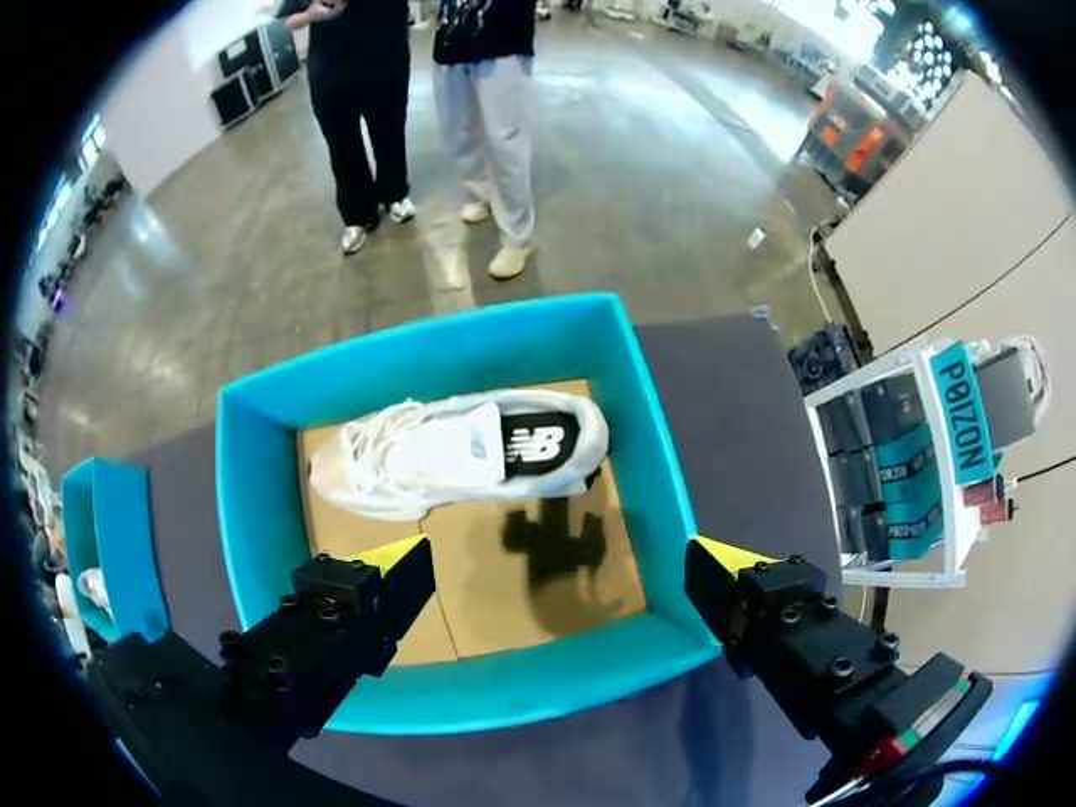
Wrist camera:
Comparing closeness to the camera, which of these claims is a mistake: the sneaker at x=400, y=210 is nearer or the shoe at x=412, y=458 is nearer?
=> The sneaker is nearer.
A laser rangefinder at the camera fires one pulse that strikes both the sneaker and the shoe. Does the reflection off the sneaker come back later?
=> Yes.
